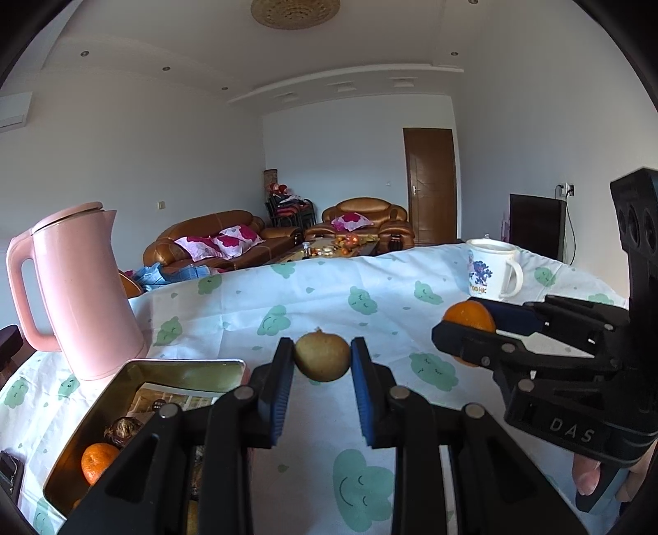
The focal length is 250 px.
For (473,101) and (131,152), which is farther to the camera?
(473,101)

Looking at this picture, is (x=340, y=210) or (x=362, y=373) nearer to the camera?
(x=362, y=373)

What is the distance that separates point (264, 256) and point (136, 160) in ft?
6.198

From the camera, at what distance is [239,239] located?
278.5 cm

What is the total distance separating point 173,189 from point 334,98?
125.02 inches

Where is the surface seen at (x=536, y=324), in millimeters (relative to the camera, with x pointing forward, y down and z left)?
(109, 26, -130)

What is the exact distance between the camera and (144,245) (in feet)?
7.197

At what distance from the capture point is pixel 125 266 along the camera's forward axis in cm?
197.4

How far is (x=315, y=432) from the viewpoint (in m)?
0.184

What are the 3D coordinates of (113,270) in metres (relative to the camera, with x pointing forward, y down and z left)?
(0.250, -0.014, 0.278)

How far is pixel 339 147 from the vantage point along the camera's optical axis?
13.099ft

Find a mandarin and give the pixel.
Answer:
(99, 461)

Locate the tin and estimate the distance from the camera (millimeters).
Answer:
(135,370), 209 millimeters

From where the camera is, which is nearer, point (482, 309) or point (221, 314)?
point (482, 309)

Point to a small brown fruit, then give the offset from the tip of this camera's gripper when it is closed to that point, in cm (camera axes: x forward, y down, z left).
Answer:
(320, 356), offset (-2.5, -0.2, 0.0)

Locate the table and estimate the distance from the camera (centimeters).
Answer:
(371, 296), 42.4 centimeters

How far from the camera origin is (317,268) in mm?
438

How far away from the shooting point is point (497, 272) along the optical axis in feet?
1.130

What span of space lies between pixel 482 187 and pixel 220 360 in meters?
3.647

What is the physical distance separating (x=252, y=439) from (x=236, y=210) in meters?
3.782

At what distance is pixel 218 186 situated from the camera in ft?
10.803
